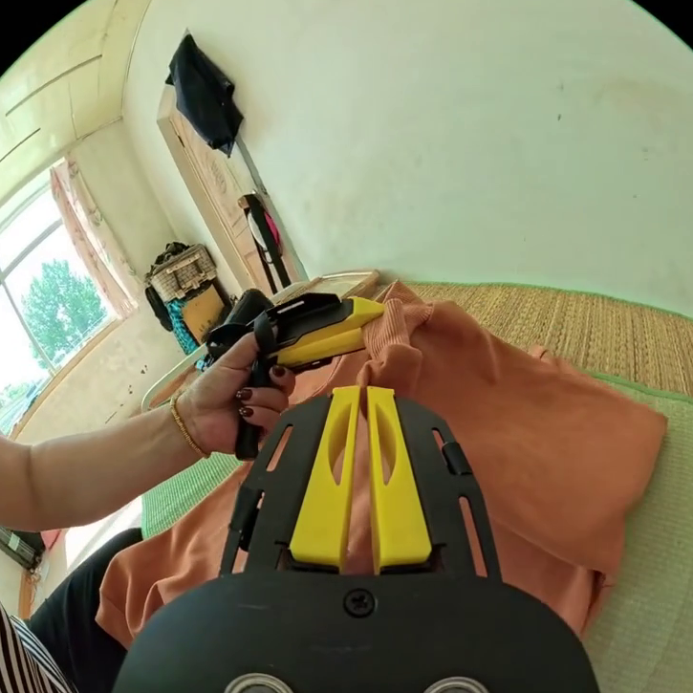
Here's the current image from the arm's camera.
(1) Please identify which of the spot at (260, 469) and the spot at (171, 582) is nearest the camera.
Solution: the spot at (260, 469)
